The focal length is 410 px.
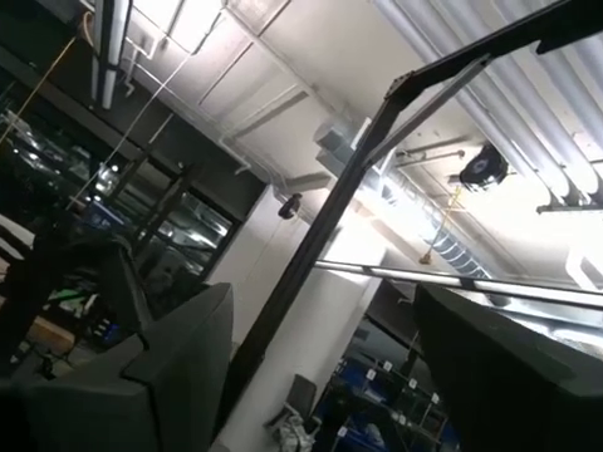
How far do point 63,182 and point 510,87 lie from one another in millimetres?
4668

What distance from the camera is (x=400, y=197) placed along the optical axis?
3.605 m

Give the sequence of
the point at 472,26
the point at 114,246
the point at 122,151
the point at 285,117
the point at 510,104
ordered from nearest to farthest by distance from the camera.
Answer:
the point at 114,246 < the point at 472,26 < the point at 510,104 < the point at 285,117 < the point at 122,151

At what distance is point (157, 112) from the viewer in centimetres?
525.7

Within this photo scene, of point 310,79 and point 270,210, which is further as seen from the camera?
point 270,210

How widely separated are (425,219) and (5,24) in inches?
199.60

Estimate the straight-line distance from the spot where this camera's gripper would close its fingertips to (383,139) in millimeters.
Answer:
778

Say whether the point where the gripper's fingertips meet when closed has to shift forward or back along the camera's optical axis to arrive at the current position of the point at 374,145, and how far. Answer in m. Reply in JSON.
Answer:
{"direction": "forward", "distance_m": 0.772}

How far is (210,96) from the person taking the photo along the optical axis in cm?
463.0

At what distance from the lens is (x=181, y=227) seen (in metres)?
5.250

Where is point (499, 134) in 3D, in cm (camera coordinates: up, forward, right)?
(48.0, 215.6, 104.1)

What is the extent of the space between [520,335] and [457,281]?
12.237 ft

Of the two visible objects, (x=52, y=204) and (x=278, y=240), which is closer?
(x=52, y=204)

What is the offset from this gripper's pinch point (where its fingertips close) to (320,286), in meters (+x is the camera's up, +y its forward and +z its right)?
(-0.878, 5.892, 0.276)

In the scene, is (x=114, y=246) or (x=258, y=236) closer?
(x=114, y=246)

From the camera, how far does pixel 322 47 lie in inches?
119.13

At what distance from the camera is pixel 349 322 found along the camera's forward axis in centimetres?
600.2

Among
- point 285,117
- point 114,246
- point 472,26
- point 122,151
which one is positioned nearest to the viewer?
point 114,246

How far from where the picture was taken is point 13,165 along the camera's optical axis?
4469 mm

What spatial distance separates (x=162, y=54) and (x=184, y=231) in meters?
2.126

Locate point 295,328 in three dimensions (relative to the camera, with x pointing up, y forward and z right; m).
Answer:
(-1.527, 6.054, -0.087)

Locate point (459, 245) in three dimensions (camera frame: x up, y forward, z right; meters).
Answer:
(-0.180, 3.780, 1.456)

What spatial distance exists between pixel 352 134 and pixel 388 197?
2.106 feet

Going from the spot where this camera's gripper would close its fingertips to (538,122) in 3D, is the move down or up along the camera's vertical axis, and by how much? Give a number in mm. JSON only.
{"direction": "up", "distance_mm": 519}

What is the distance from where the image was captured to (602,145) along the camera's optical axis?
1.830m

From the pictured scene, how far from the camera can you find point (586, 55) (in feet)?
5.018

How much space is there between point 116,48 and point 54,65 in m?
2.213
